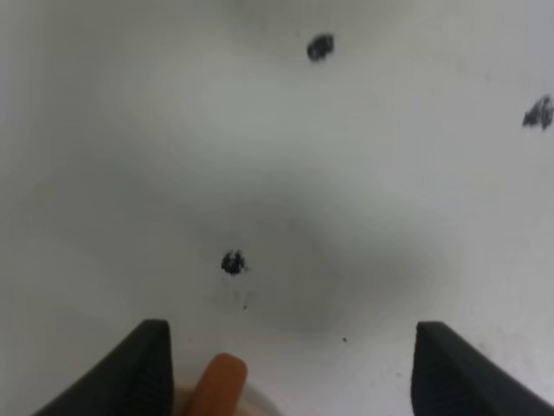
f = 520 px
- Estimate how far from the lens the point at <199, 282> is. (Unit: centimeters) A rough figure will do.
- ~18 centimeters
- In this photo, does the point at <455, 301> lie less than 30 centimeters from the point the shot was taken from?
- yes
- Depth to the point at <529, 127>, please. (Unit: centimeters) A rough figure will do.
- ~17 centimeters
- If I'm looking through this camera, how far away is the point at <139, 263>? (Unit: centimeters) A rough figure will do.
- ~18 centimeters
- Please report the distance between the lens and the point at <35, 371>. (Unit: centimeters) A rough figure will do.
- ~19 centimeters
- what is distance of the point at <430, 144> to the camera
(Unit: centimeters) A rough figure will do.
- ~18 centimeters
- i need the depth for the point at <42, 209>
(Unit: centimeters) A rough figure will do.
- ~19 centimeters
